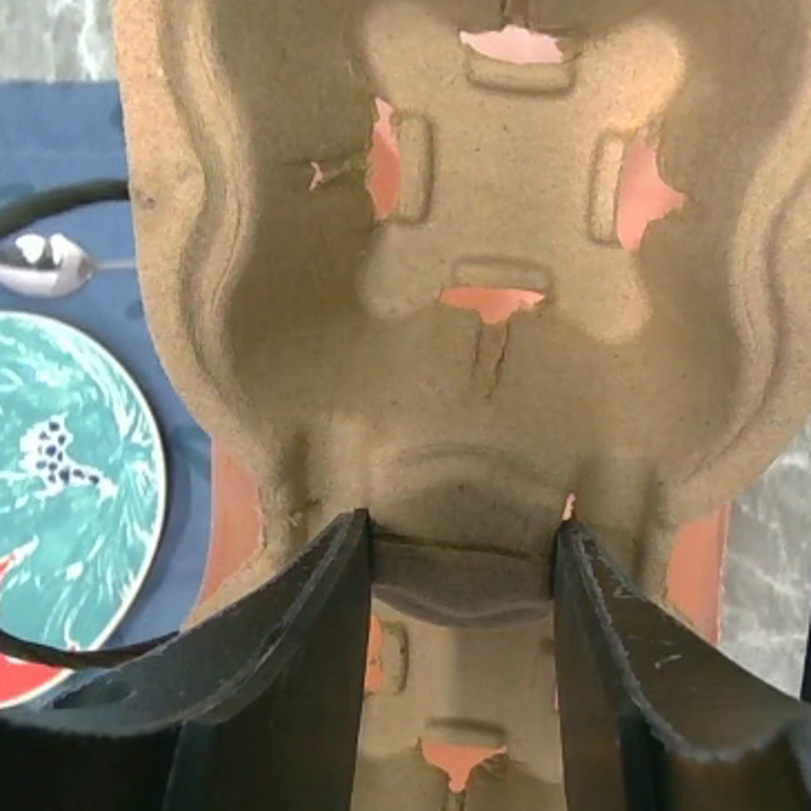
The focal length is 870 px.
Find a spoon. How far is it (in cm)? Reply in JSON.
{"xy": [29, 265], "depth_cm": 49.7}
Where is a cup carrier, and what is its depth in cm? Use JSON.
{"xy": [507, 189], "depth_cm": 15.7}
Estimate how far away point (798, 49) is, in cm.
11.4
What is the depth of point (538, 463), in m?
0.144
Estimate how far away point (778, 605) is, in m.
0.441
